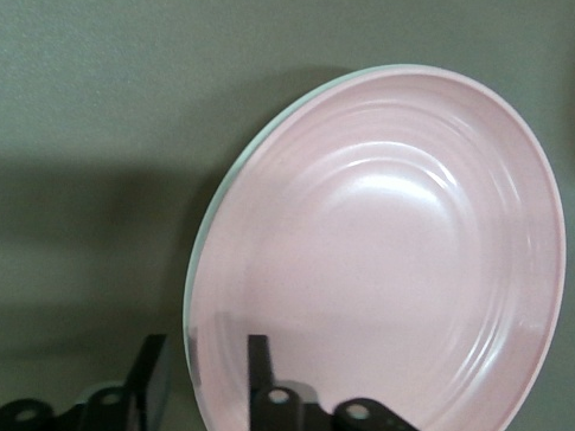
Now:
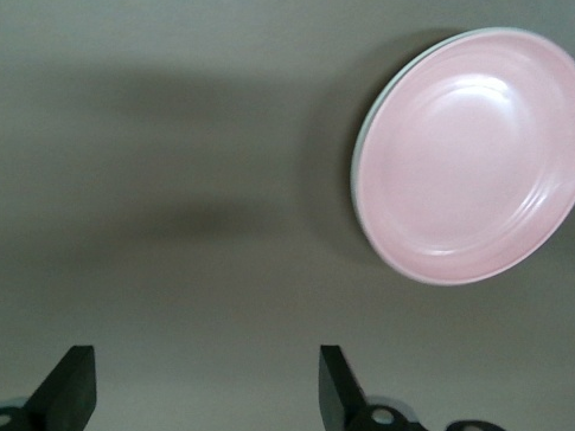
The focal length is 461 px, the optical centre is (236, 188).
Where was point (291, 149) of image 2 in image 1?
[70, 271]
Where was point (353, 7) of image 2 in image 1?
[182, 18]
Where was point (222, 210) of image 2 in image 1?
out of view
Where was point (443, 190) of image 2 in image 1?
[352, 337]
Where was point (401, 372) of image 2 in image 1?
out of view
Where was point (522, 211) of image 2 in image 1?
[471, 365]
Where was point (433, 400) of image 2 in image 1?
out of view
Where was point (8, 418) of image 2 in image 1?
on the gripper
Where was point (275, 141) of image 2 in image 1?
[36, 255]
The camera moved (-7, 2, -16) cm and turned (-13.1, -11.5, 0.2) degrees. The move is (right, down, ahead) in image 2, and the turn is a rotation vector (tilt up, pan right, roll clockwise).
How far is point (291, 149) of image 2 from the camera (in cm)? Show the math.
Match in image 1: (70, 271)
Lens distortion: small
Corrected for the turn = (70, 271) rotated by (13.1, 11.5, -0.2) degrees = (171, 163)
Parallax in x = 171 - 291 = -120 px
Pixels from centre = 171 - 236 = -65 px
Depth = (focal length * move right - pixels from centre * move ahead) / parallax = (461 * (-7) - (-65) * (-16)) / (-120) = (-3227 - 1040) / (-120) = -4267 / (-120) = 35.6 cm
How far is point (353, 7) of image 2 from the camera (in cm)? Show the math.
Match in image 1: (182, 18)
Lens distortion: small
Corrected for the turn = (182, 18) rotated by (13.1, 11.5, -0.2) degrees = (274, -115)
Parallax in y = -115 - 7 = -122 px
Pixels from centre = -115 - 188 = -303 px
Depth = (focal length * move down - pixels from centre * move ahead) / parallax = (461 * 2 - (-303) * (-16)) / (-122) = (922 - 4848) / (-122) = -3926 / (-122) = 32.2 cm
